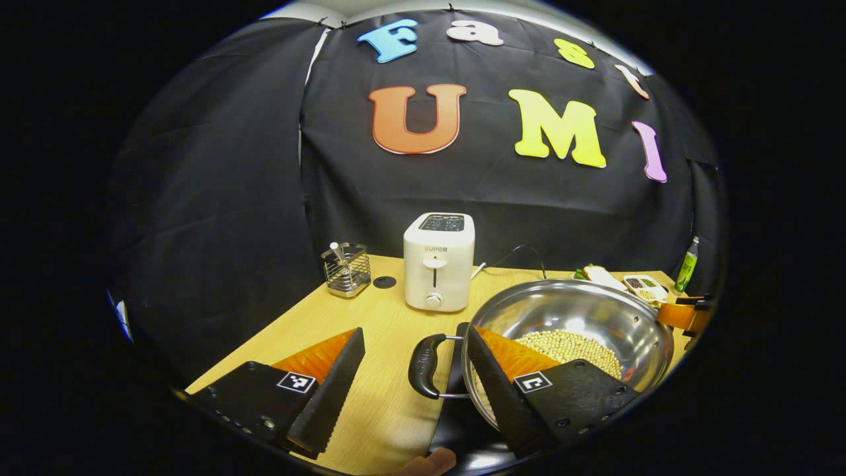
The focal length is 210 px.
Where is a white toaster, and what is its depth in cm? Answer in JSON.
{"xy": [439, 238], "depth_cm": 33.8}
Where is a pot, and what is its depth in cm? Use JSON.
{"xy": [577, 306], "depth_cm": 25.1}
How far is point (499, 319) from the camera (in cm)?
24.2
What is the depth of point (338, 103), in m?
0.56
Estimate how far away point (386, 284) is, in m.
0.47
